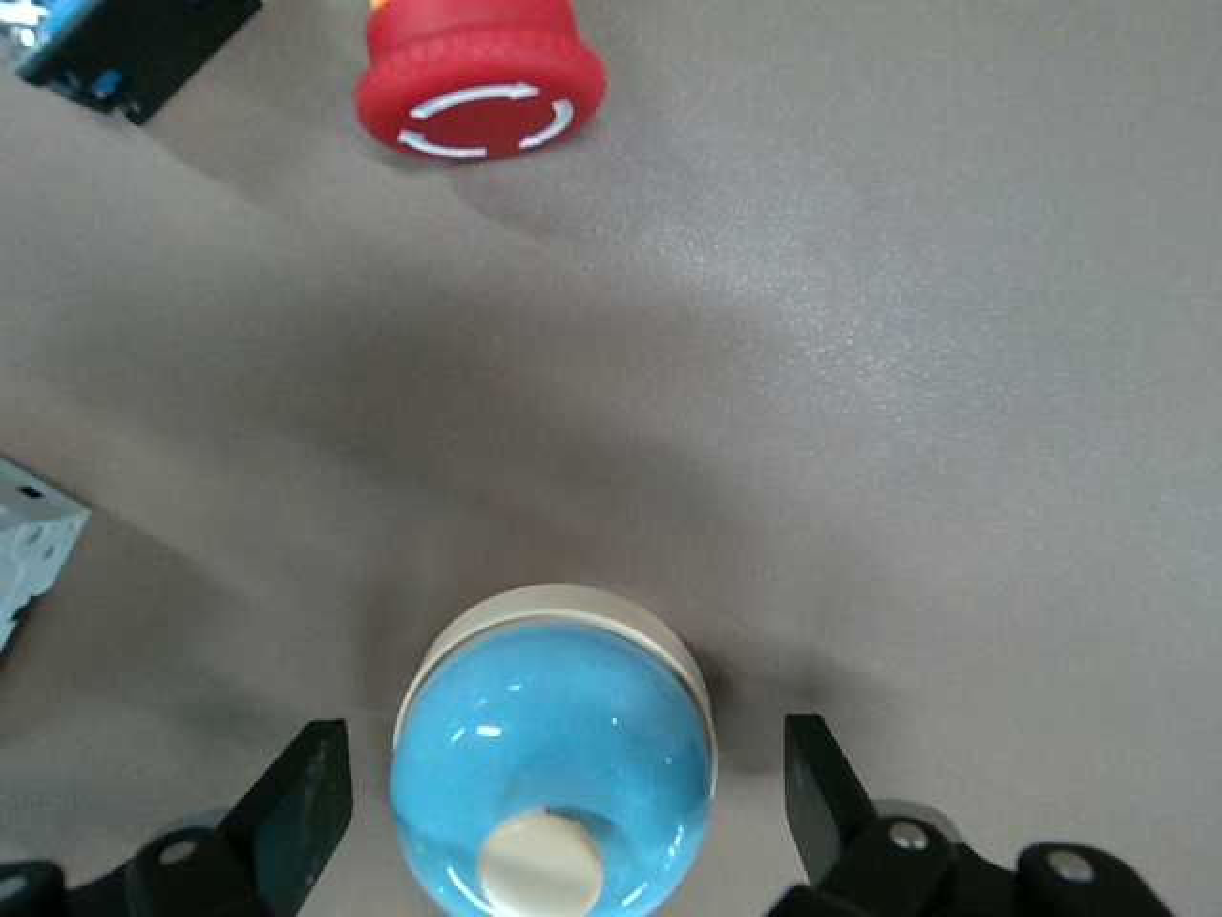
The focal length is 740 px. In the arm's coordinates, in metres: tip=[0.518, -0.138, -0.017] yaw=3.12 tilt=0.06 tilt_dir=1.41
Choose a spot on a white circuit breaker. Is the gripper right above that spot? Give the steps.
White circuit breaker: at (41, 520)
Going straight down, the gripper lands at: (566, 730)
Error right in the image ~ -0.093 m
Error up in the image ~ 0.055 m
Image right, in the arm's axes = (cos(yaw), sin(yaw)) = (cos(3.12), sin(3.12)) = (-1.000, 0.022)
Image up, in the arm's axes = (-sin(yaw), cos(yaw)) = (-0.022, -1.000)
Move = error right * image right + error up * image up = -0.093 * (-1.000, 0.022) + 0.055 * (-0.022, -1.000) = (0.092, -0.057) m
Target = tip + move = (0.518, -0.138) + (0.092, -0.057) = (0.610, -0.195) m
Length of the move = sqrt(0.092**2 + (-0.057)**2) = 0.108 m
Lined up (within 0.02 m)? 0.108 >= 0.02, so no
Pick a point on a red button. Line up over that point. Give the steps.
Red button: at (468, 77)
Going straight down, the gripper lands at: (566, 730)
Error right in the image ~ -0.009 m
Error up in the image ~ 0.122 m
Image right, in the arm's axes = (cos(yaw), sin(yaw)) = (cos(3.12), sin(3.12)) = (-1.000, 0.022)
Image up, in the arm's axes = (-sin(yaw), cos(yaw)) = (-0.022, -1.000)
Move = error right * image right + error up * image up = -0.009 * (-1.000, 0.022) + 0.122 * (-0.022, -1.000) = (0.006, -0.122) m
Target = tip + move = (0.518, -0.138) + (0.006, -0.122) = (0.524, -0.260) m
Length of the move = sqrt(0.006**2 + (-0.122)**2) = 0.122 m
Lined up before the move (within 0.02 m)? 0.122 >= 0.02, so no
